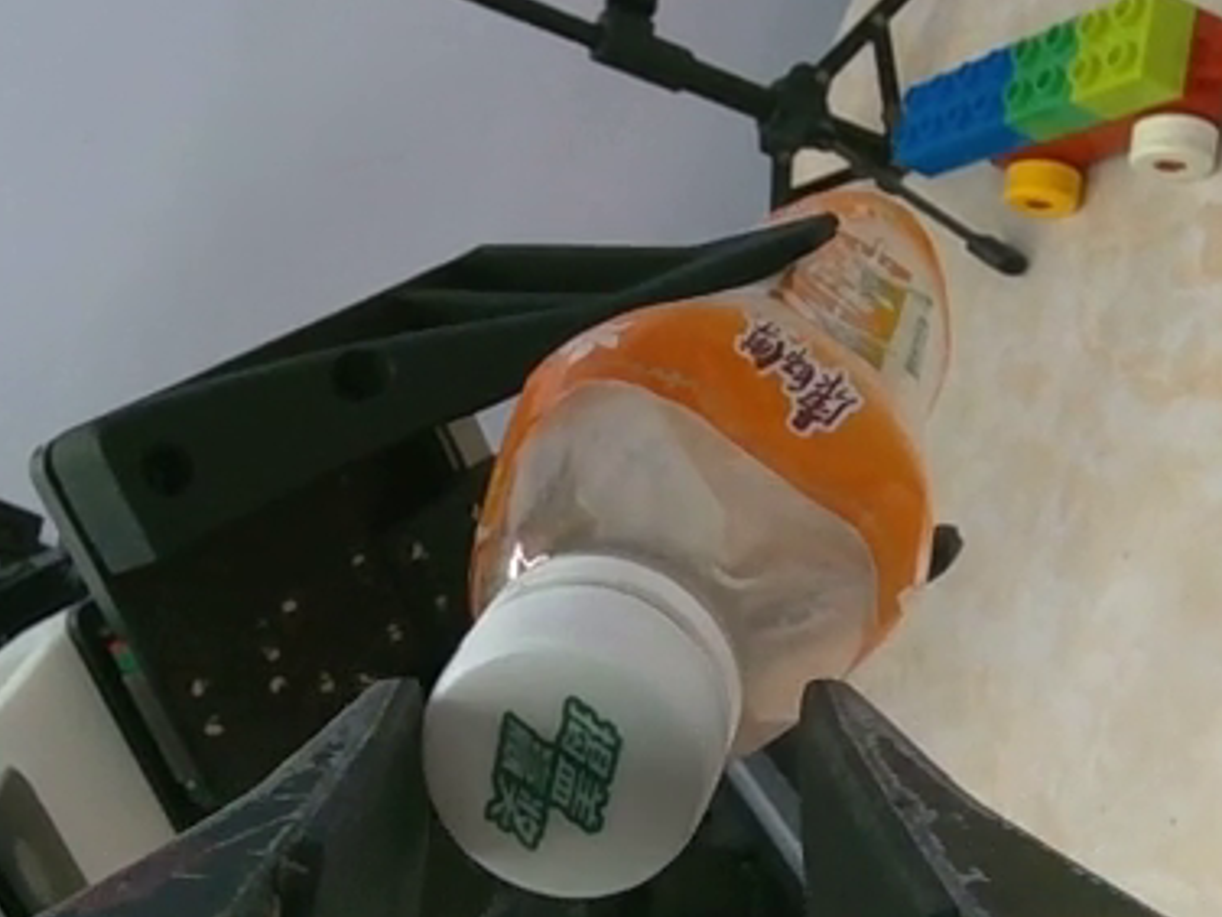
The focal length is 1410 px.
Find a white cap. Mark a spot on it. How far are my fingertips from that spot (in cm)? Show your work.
Where the fingertips would meet: at (616, 695), depth ~ 14.9 cm
White cap: at (580, 717), depth ~ 13.8 cm
Ahead = object depth - fingertip depth = 13.8 - 14.9 = -1.1 cm
Right of the fingertips ~ -0.3 cm
Down from the fingertips ~ 0.1 cm
Straight-line distance = sqrt(ahead**2 + right**2 + down**2) = sqrt((-1.1)**2 + (-0.3)**2 + 0.1**2) = 1.1 cm
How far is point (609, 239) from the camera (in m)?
0.789
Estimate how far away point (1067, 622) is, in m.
0.476
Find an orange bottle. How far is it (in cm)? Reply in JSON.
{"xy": [706, 508], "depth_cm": 17.0}
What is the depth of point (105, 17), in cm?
66.5
